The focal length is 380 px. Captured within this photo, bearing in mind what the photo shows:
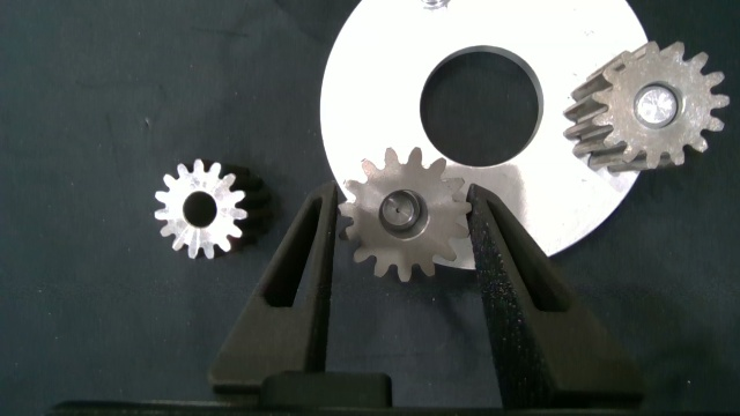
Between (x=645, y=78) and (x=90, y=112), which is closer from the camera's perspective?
(x=645, y=78)

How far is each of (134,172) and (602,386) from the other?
203mm

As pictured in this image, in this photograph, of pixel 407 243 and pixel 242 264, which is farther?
pixel 242 264

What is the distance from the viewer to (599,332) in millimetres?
72

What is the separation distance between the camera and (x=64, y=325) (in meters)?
0.19

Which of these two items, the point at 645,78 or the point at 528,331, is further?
the point at 645,78

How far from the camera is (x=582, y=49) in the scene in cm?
15.2

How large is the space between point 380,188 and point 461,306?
3.34 inches

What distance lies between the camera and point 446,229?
0.11 m

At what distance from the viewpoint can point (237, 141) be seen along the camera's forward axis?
0.18m

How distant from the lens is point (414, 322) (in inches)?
6.81

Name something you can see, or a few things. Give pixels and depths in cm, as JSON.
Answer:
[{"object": "flat white disc", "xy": [370, 69], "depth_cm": 16.2}, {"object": "dark mat", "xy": [94, 94], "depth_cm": 18.5}]

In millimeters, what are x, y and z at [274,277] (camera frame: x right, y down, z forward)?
(-21, 16, 84)

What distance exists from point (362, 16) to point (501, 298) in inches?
5.12

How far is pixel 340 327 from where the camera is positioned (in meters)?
0.18

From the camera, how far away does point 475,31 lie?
0.512ft

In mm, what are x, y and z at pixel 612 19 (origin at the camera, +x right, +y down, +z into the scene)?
(97, -76, 149)

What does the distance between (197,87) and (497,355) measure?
0.17m
